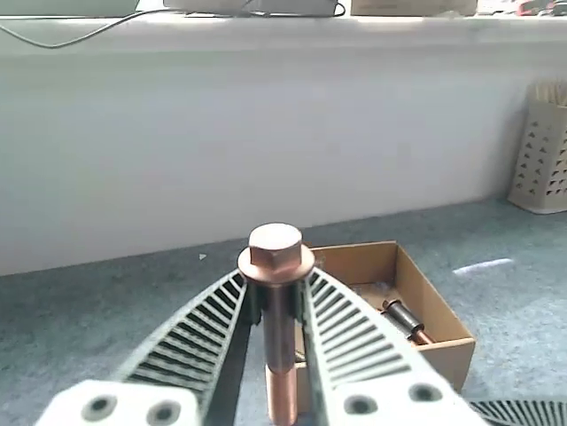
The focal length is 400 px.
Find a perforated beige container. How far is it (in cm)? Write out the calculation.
Pixel: (542, 146)
Endpoints: (537, 100), (537, 213)
Size in pixels = 213 - 100 = 113 px
Physical size ≈ 16.6 cm
Distance = focal length × physical size / size in pixels = 400 × 16.6 / 113 = 58.8 cm
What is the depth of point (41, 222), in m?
0.462
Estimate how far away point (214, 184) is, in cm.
50.4
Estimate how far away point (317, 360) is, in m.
0.089
